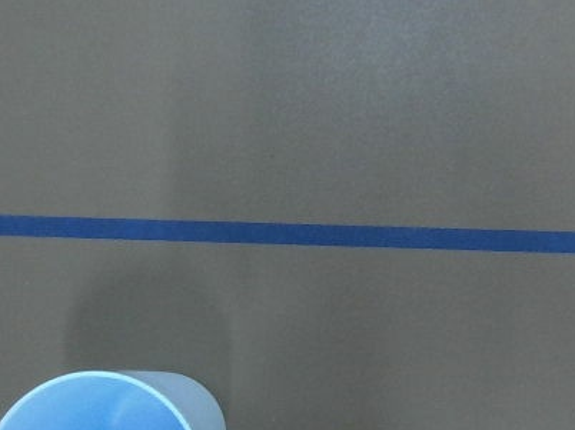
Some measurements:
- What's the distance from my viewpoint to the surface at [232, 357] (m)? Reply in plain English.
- Seen from the camera, the surface at [232, 357] lies at a depth of 0.305 m.
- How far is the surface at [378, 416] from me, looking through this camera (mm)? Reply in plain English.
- The surface at [378, 416] sits 294 mm from the camera.
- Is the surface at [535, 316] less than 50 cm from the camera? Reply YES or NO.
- YES
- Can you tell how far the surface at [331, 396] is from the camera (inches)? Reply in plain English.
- The camera is separated from the surface at [331, 396] by 11.7 in.
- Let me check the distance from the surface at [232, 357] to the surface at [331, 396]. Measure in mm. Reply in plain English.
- The estimated distance from the surface at [331, 396] to the surface at [232, 357] is 49 mm.
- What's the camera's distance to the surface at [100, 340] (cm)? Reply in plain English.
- The estimated depth of the surface at [100, 340] from the camera is 31.3 cm.
